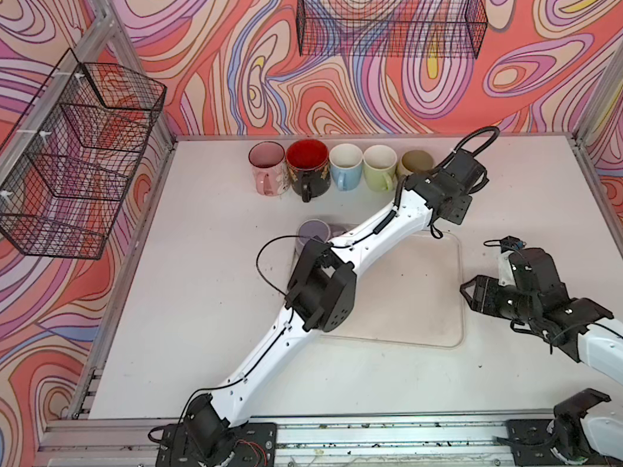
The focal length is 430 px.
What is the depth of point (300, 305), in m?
0.660
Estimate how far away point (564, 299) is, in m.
0.668
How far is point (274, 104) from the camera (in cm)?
118.6
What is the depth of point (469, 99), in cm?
118.4
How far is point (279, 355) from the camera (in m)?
0.648
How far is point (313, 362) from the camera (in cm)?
86.5
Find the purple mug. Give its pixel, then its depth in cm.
(312, 228), 94.0 cm
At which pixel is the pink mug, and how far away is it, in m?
(266, 160), 1.064 m
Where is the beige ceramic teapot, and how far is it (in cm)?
(407, 161), 109.2 cm
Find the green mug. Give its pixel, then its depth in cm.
(380, 168), 102.8 cm
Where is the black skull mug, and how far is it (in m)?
(308, 167), 1.020 m
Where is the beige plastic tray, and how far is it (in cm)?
(412, 294), 91.7 cm
